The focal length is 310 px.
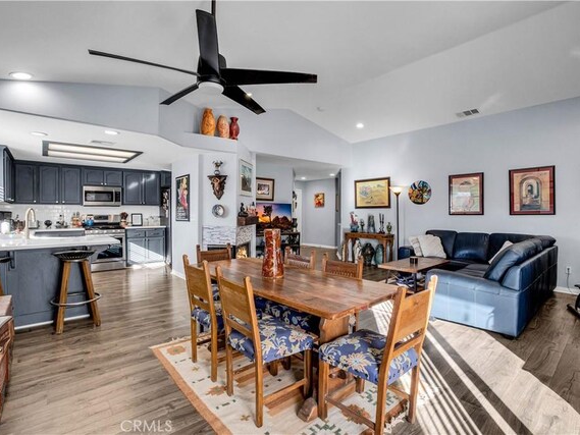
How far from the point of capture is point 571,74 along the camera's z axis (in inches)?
163

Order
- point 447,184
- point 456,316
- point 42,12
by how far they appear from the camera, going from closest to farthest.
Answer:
point 42,12
point 456,316
point 447,184

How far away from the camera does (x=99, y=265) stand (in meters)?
6.16

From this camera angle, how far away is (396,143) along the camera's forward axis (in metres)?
6.84

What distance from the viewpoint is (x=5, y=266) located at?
3.17m

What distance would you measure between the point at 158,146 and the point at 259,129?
198 cm

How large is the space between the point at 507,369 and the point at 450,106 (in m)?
4.39

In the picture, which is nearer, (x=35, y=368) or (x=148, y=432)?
(x=148, y=432)

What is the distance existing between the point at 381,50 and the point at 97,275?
6121 millimetres

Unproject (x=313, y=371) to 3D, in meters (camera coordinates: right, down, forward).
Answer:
(0.16, 1.03, 2.04)

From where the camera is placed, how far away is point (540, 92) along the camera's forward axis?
4608mm

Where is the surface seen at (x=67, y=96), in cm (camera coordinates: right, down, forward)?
(-250, -136, 342)

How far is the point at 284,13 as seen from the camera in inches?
108

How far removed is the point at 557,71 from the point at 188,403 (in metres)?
5.72

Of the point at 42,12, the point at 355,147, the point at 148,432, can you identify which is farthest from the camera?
the point at 355,147

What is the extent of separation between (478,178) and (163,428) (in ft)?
19.8

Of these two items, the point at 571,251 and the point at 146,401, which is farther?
the point at 571,251

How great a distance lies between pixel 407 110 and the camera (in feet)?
18.6

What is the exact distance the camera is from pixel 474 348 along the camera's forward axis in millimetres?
2842

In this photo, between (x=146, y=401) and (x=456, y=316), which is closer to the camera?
(x=146, y=401)

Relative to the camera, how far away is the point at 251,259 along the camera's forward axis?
3.27 metres

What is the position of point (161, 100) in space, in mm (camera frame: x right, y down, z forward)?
(-1710, -1557, 4049)

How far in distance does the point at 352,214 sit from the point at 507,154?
10.9ft
